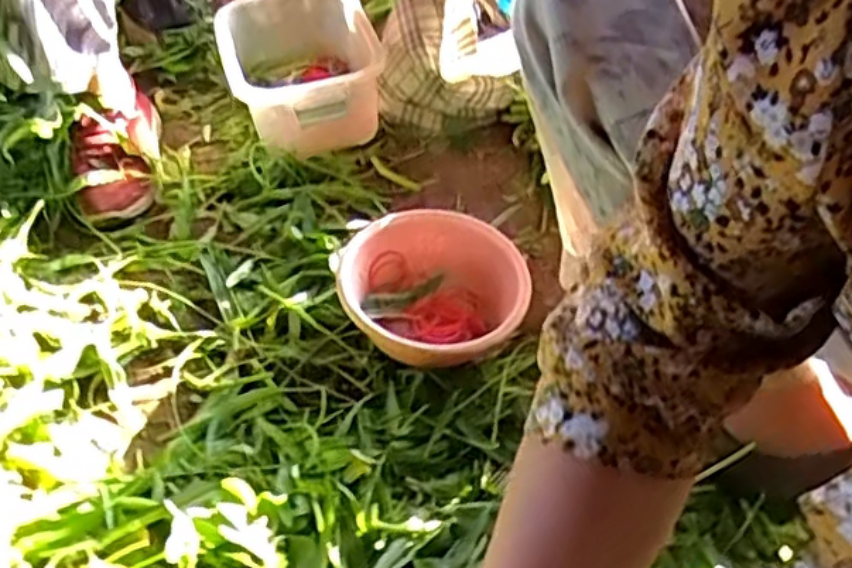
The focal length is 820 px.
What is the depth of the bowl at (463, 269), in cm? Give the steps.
Edges: (335, 287), (533, 288)
Real size: about 19.9 cm
Size in the image = sqrt((533 - 335)^2 + (288 - 287)^2) = 198 px
Distance = focal length * real size / size in the image = 820 * 19.9 / 198 = 82.4 cm
